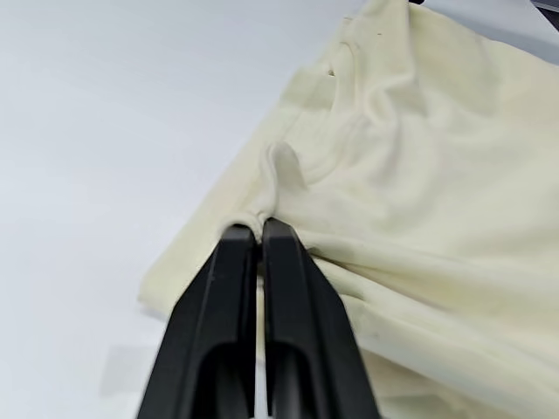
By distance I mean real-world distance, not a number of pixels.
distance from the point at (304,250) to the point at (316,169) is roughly 10.1 cm
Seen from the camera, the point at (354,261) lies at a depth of 10.8 cm.
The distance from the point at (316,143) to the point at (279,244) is 13.1 cm.
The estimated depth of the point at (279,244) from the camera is 7.3 cm.
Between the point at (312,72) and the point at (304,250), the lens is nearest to the point at (304,250).
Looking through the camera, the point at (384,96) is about 20.2 cm away.
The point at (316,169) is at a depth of 16.6 cm.
